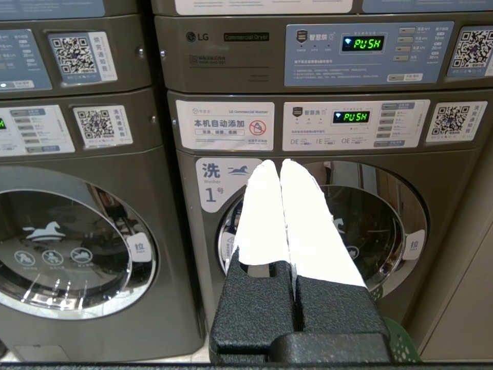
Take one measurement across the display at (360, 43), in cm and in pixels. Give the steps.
Real size: about 6.7 cm
Edge pixels: (342, 43), (383, 43)
Size in pixels = 383 - 342 = 41 px
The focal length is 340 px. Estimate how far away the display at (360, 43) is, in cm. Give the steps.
Depth = focal length * real size / size in pixels = 340 * 6.7 / 41 = 55.6 cm
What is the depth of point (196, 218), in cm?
79.9
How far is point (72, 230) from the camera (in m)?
0.811
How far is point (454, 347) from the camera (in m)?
1.092
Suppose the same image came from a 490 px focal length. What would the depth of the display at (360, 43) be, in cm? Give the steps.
Depth = focal length * real size / size in pixels = 490 * 6.7 / 41 = 80.1 cm
